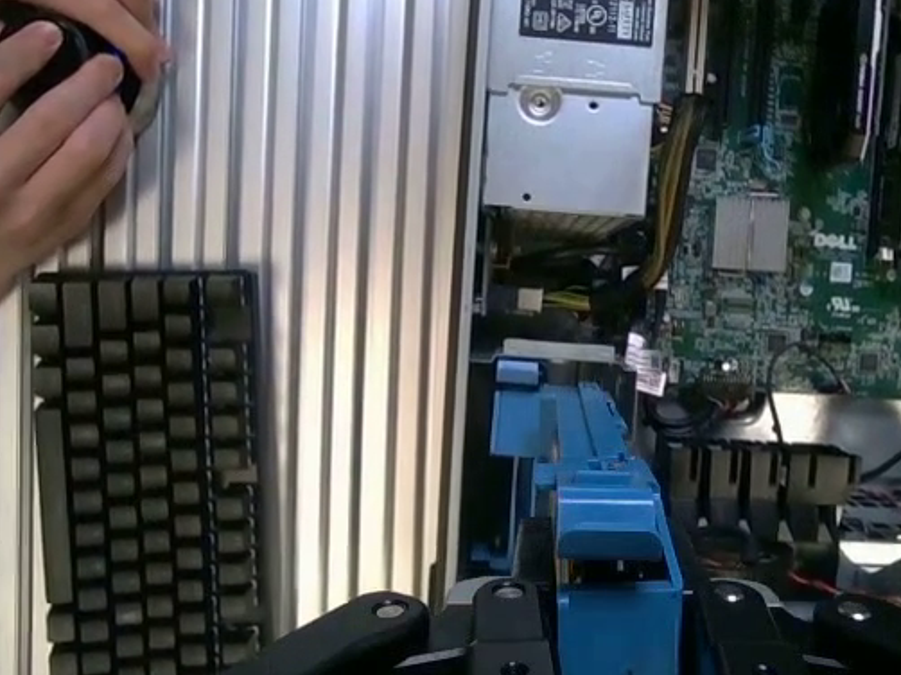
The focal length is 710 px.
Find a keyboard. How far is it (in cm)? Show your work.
Pixel: (144, 377)
Opposite edges: (42, 510), (257, 505)
Span in pixels = √((257 − 42)² + (510 − 505)²) = 215 px
Physical span ≈ 12.0 cm
Depth = focal length × physical span ÷ span in pixels = 710 × 12.0 ÷ 215 = 39.6 cm
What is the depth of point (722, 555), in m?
0.33
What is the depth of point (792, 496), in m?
0.36
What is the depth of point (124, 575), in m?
0.41
